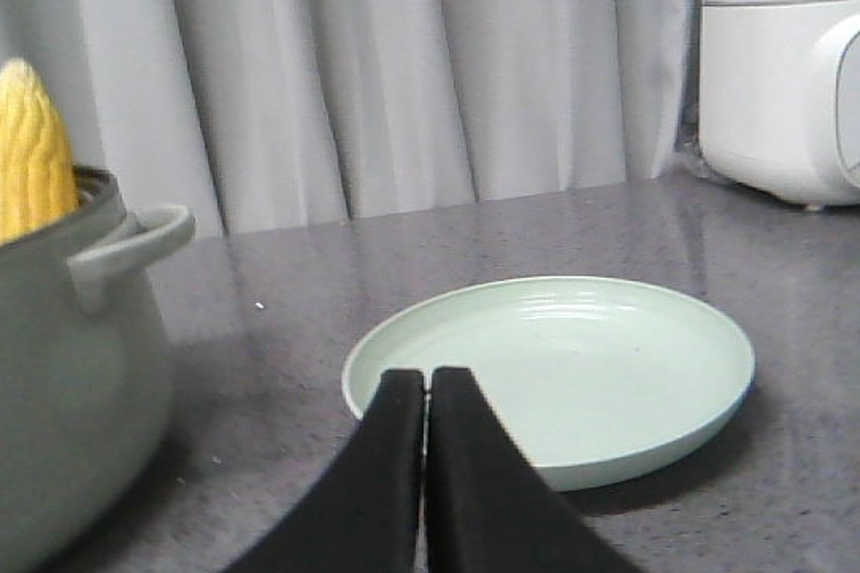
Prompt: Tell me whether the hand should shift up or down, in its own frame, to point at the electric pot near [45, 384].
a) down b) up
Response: a

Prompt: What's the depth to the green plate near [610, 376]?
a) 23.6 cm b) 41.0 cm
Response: b

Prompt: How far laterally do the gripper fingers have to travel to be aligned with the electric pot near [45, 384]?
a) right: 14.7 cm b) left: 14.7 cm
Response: b

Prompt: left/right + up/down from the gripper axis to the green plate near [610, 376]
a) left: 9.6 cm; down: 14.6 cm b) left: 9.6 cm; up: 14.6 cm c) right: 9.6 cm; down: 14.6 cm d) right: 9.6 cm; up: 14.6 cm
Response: c

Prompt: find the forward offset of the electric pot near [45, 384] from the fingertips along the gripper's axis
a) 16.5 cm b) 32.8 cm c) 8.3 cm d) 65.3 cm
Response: a

